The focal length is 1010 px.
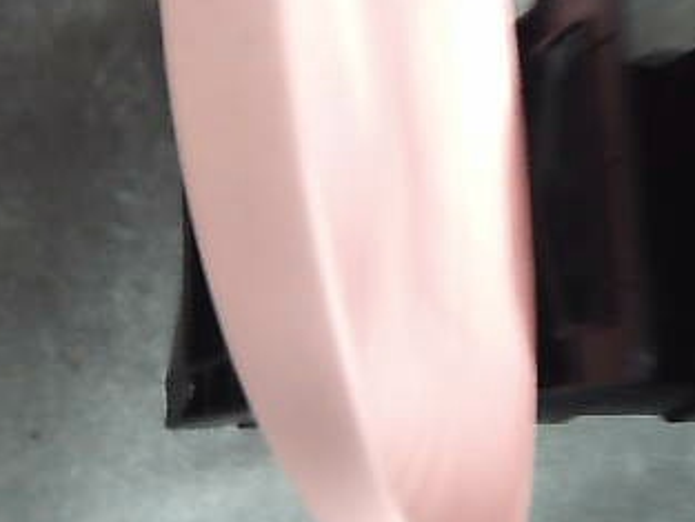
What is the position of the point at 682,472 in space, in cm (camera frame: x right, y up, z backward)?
(10.8, -6.8, -32.2)

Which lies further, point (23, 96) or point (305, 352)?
point (23, 96)

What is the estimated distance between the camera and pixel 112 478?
254mm

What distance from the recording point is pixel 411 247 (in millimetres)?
244

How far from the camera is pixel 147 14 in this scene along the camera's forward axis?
28.5cm

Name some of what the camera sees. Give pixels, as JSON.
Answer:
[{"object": "pink plate", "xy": [343, 196]}]

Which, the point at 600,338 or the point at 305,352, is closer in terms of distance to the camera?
the point at 305,352

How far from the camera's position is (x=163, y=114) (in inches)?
11.03

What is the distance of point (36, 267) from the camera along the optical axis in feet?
0.847

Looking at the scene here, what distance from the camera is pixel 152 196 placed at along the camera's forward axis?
27.4 cm

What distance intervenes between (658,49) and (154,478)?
0.224 metres

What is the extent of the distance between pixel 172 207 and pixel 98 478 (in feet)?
0.246

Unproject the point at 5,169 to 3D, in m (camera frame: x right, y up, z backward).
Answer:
(-0.088, 0.023, -0.260)

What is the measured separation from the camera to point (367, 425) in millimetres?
130

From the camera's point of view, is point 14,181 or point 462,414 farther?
point 14,181

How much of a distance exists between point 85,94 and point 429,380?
12.1 centimetres

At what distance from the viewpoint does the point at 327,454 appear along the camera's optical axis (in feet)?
0.441

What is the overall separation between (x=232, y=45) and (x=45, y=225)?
0.495ft
